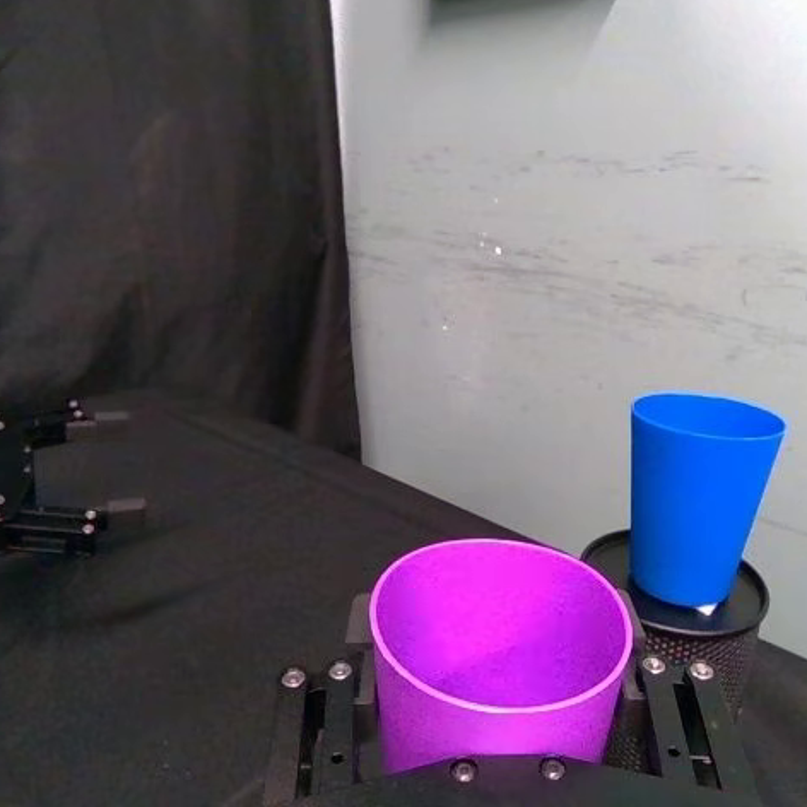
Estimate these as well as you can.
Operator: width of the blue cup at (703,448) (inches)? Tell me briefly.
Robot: Around 2.0 inches across.
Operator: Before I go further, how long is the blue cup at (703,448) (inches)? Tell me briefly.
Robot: About 3.7 inches, I think.
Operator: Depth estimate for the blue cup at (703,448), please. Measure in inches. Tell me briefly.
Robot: 10.3 inches or so.
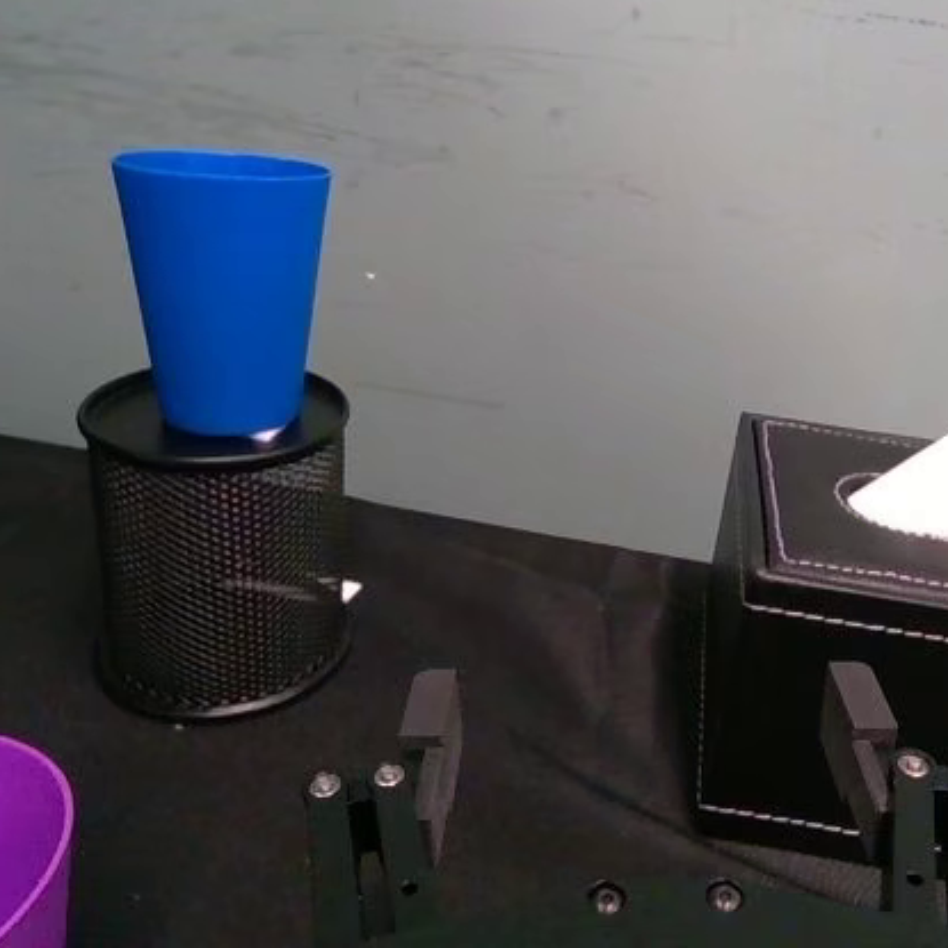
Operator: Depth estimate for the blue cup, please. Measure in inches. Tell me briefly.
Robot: 9.8 inches or so.
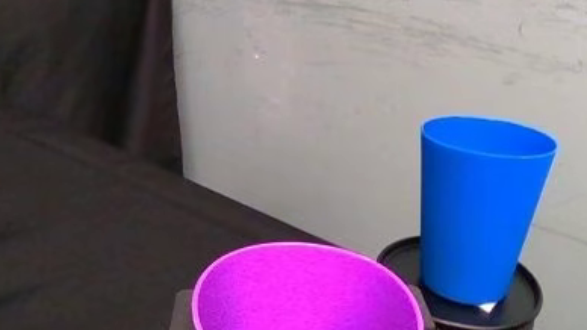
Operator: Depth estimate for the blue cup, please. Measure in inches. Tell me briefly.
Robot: 10.3 inches or so.
